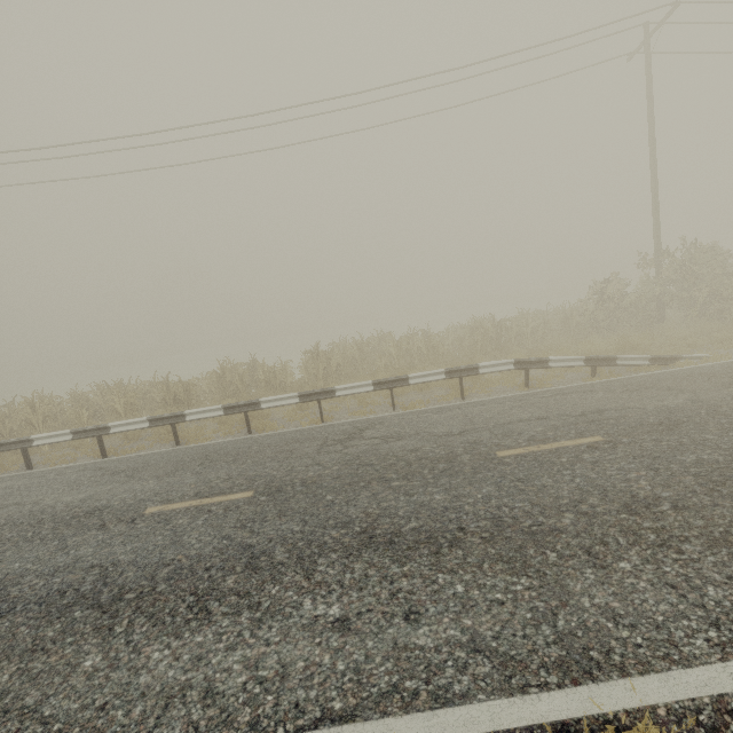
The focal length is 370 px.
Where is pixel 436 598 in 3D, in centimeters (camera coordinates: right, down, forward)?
(67, 219, 346)

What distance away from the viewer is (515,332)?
16281 millimetres

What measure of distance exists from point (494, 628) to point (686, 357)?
1135 cm

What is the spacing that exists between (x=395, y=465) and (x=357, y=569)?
2.41 meters

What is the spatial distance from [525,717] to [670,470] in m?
3.95

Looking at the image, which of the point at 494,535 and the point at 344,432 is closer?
the point at 494,535

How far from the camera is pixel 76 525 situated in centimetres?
589

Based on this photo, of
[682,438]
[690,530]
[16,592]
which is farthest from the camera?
[682,438]

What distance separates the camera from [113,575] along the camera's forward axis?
449 centimetres

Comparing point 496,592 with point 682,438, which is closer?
point 496,592

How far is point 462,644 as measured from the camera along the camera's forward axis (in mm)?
3006

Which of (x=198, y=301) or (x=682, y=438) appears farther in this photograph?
(x=198, y=301)

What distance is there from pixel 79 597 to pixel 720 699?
593 centimetres

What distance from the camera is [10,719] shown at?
2961 mm

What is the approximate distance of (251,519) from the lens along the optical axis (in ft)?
17.3

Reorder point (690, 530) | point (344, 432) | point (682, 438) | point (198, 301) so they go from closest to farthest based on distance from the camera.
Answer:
point (690, 530), point (682, 438), point (344, 432), point (198, 301)

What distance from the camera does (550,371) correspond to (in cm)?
1121

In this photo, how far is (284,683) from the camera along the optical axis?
292cm
